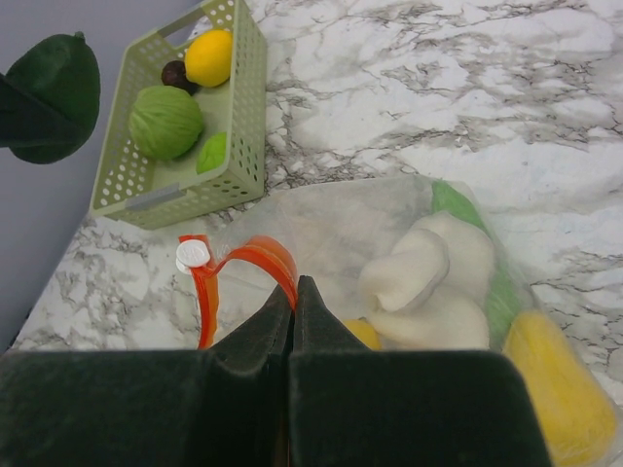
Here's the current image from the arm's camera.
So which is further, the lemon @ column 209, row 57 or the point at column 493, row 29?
Farther: the lemon @ column 209, row 57

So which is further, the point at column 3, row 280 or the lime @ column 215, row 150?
Farther: the point at column 3, row 280

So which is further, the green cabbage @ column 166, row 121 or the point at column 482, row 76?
Farther: the green cabbage @ column 166, row 121

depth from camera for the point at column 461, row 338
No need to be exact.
25 cm from the camera.

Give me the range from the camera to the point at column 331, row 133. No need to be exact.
44 cm, roughly.

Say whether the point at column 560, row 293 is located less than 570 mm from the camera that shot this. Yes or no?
Yes.

